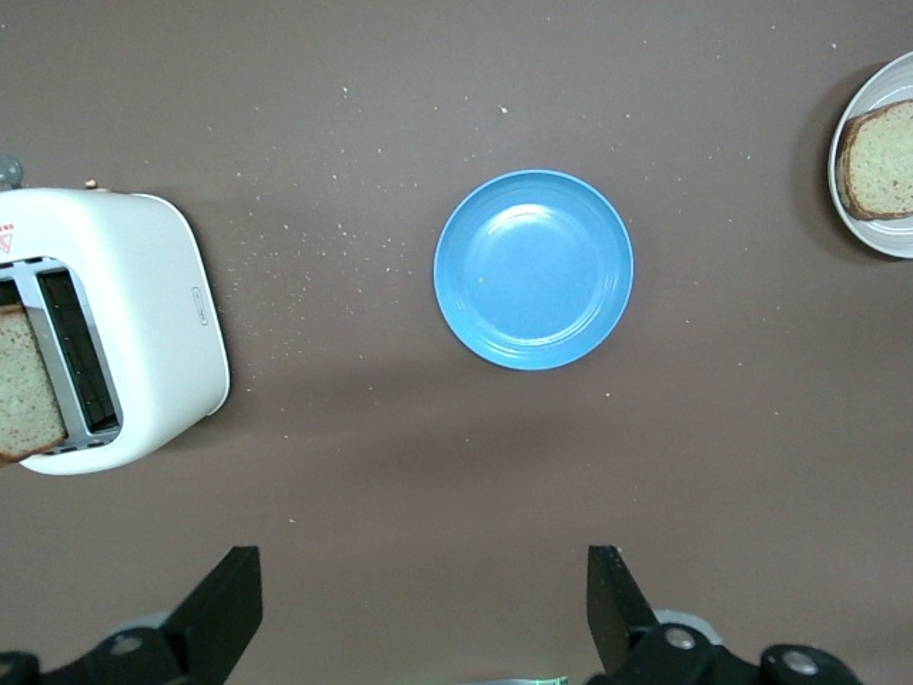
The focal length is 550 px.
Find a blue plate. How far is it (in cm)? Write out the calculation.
Position in the image: (534, 260)
Edge pixels: (434, 269), (632, 269)
Size in the image = 632 - 434 = 198 px
Physical size ~ 19.7 cm
Distance = focal length * physical size / size in the image = 550 * 19.7 / 198 = 54.7 cm
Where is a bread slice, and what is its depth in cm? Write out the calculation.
Position in the image: (876, 143)
Edge pixels: (875, 110), (875, 219)
Size in the image = 219 - 110 = 109 px
Physical size ~ 10.3 cm
Distance = focal length * physical size / size in the image = 550 * 10.3 / 109 = 52.0 cm
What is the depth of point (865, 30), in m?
0.529
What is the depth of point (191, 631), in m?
0.114
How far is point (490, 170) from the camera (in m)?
0.550
